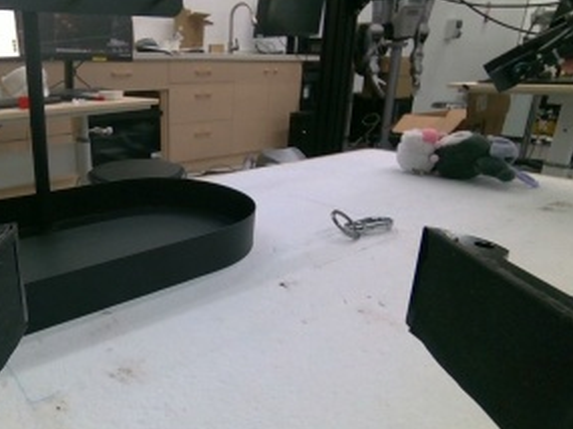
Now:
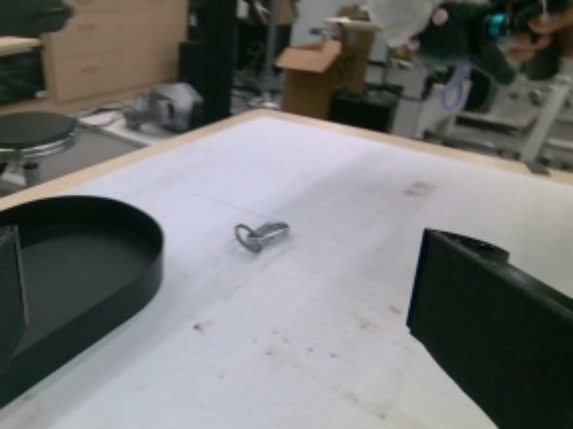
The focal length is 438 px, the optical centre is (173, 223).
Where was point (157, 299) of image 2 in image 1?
[244, 262]
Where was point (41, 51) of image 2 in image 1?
[159, 116]
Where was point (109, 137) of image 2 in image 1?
hidden
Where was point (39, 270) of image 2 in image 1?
[133, 233]
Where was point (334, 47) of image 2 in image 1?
[460, 114]
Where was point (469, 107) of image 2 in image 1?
out of view
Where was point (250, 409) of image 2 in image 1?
[334, 350]
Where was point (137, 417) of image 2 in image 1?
[210, 340]
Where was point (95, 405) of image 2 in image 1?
[169, 326]
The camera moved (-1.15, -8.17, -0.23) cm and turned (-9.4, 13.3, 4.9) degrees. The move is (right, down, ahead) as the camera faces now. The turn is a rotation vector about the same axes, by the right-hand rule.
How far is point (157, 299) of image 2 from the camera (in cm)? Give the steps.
In image 1: (244, 262)
Lens distortion: small
With the camera's turn undone = (244, 262) rotated by (9.4, -13.3, -4.9) degrees = (142, 188)
Disparity in y = 188 − 299 = -111 px
Pixels from centre = 188 − 223 = -35 px
Depth = (focal length × move down − pixels from centre × move ahead) ÷ disparity = (438 × (-8.17) − (-35) × (-0.23)) ÷ (-111) = (-3578.46 − 8.05) ÷ (-111) = -3586.51 ÷ (-111) = 32.3 cm
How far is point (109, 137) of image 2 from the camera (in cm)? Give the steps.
In image 1: hidden, so can't triangulate
Depth ≈ 259.8 cm
